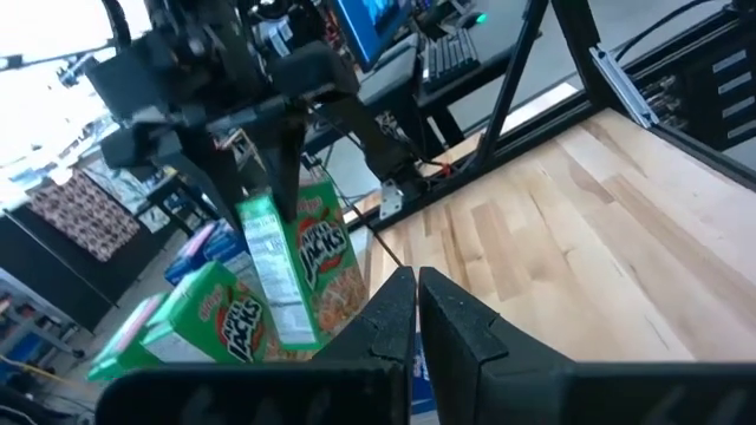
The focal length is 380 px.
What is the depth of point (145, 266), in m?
5.332
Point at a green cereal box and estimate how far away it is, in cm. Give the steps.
Location: (300, 249)
Edges: (260, 280), (352, 250)
Span in the image = √((352 − 260)² + (280 − 250)²) = 97 px
Real span ≈ 7.8 cm
Depth = focal length × real span ÷ span in the image = 380 × 7.8 ÷ 97 = 30.6 cm
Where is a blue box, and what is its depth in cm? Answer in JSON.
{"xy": [190, 260], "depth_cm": 37.4}
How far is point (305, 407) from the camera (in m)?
0.036
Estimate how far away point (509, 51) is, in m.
0.950
